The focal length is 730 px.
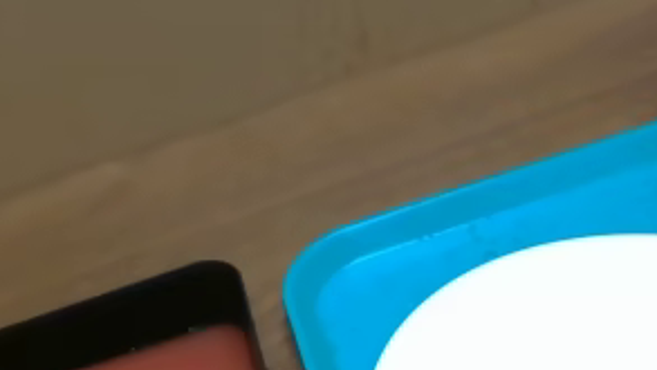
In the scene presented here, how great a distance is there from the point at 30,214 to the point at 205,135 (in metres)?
0.158

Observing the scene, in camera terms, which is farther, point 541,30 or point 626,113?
point 541,30

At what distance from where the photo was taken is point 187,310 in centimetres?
36.4

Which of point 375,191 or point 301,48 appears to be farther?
point 301,48

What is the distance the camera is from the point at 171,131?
0.620 metres

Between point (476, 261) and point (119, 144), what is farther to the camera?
point (119, 144)

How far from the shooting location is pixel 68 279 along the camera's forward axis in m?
0.464

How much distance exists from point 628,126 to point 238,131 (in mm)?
284

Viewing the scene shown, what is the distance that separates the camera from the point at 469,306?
32.8 centimetres

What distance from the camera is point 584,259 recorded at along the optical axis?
0.334m

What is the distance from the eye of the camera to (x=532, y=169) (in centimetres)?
41.7

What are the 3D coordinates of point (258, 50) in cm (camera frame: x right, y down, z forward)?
(-6.0, -11.2, 60.9)

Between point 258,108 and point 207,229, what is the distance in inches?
7.08

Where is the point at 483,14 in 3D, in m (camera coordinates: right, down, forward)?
(0.127, -0.144, 0.646)

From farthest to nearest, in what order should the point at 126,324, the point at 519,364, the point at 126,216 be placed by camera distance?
the point at 126,216
the point at 126,324
the point at 519,364

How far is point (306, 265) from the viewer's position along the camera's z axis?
38.9 cm

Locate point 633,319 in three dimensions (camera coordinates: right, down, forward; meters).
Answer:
(0.121, 0.055, 0.317)

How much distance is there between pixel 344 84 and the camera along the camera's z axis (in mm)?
626

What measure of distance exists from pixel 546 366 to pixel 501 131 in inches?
8.45

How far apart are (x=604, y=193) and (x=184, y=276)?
0.726 feet

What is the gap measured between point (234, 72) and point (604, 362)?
39.6 cm

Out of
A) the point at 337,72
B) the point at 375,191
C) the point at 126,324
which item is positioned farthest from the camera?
the point at 337,72

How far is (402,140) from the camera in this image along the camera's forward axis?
0.514 metres
